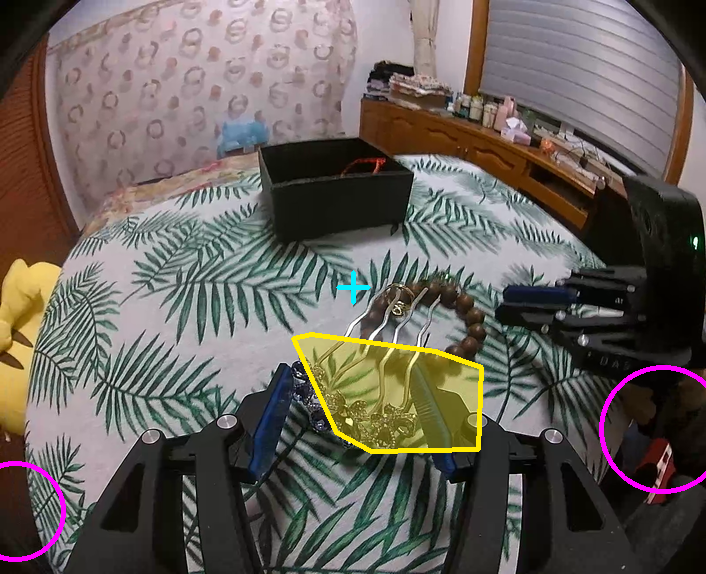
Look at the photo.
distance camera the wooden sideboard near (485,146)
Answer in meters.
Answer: approximately 1.106 m
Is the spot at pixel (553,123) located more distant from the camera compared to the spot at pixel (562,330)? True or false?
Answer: true
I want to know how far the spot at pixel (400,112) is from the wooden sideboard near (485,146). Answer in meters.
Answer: approximately 0.744 m
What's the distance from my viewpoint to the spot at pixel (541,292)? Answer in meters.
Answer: approximately 0.165 m
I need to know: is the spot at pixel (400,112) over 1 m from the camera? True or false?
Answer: true
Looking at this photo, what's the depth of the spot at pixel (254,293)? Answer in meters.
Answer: approximately 0.190 m
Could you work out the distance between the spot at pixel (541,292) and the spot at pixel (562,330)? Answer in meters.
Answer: approximately 0.045 m
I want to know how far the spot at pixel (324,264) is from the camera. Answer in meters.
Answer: approximately 0.215 m
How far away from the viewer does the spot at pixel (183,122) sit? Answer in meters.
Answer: approximately 1.323 m
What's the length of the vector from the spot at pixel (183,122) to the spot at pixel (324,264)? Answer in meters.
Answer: approximately 2.025 m
